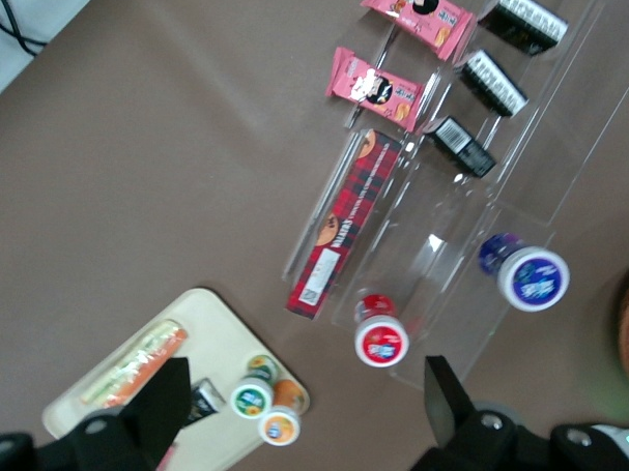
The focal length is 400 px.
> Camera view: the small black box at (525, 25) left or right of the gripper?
Right.
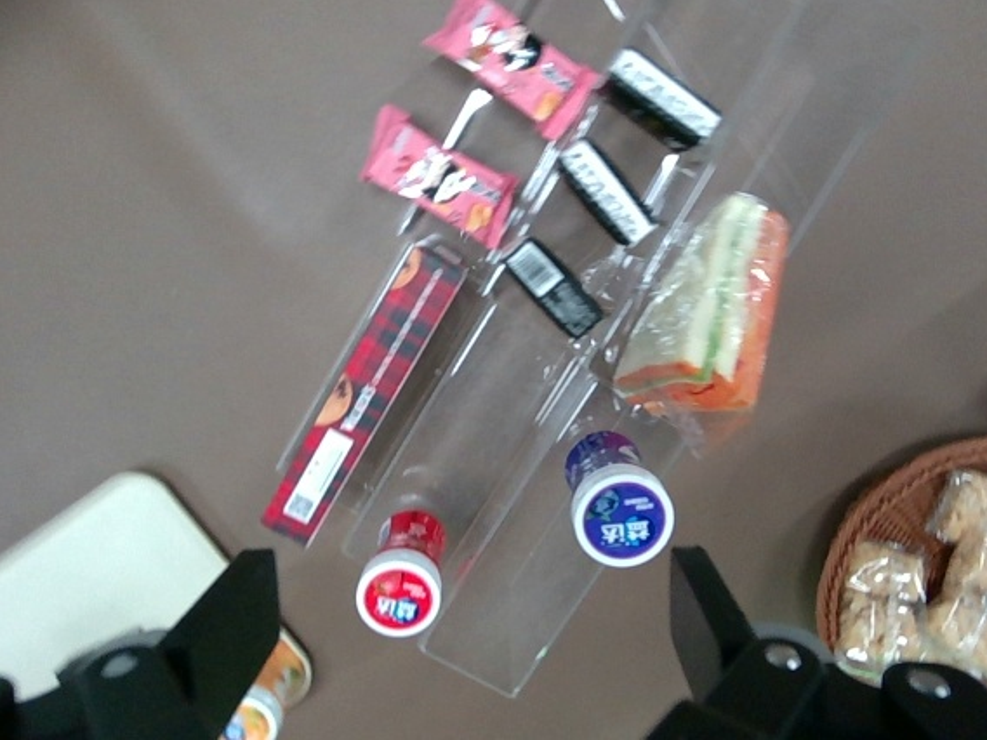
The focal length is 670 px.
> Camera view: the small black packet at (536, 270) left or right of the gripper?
Right.
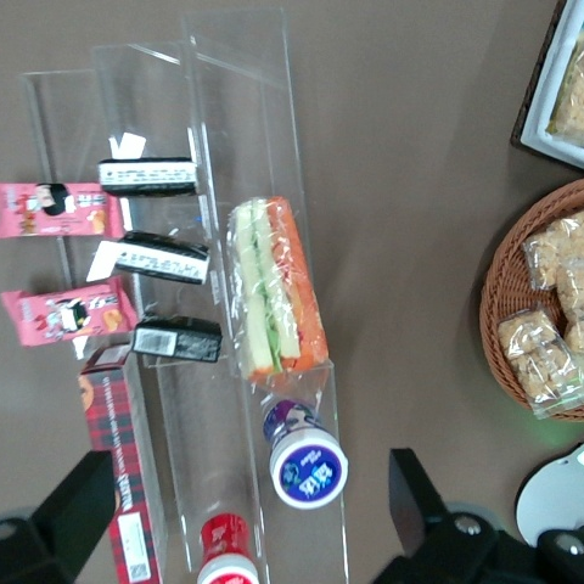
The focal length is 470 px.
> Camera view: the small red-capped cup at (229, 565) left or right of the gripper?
Left.
